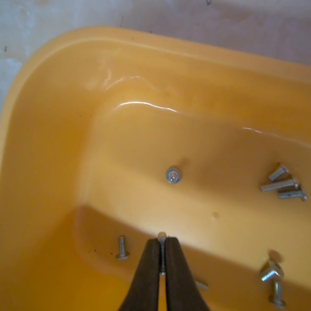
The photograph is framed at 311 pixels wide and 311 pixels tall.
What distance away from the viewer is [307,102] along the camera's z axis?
0.08m

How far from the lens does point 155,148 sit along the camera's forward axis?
0.450ft

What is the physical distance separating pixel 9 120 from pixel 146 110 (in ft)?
0.27

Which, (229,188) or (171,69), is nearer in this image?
(171,69)

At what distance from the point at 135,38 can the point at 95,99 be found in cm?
6.2

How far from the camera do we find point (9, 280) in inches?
4.08

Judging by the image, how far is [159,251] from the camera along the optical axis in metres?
0.08

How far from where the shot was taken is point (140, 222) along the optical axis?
0.474 feet

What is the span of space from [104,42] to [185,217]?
0.12 metres

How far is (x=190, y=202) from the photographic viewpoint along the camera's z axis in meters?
0.14

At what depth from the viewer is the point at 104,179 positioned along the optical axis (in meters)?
0.15

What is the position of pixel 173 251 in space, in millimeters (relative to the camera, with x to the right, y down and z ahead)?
(9, 41, 80)

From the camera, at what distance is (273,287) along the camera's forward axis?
12.9 cm

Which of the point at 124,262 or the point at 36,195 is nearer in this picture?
the point at 36,195

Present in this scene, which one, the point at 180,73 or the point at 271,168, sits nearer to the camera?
the point at 180,73

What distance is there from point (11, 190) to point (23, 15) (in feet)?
0.48

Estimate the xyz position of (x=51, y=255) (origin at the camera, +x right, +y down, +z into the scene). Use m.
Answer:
(-0.076, 0.068, 0.130)
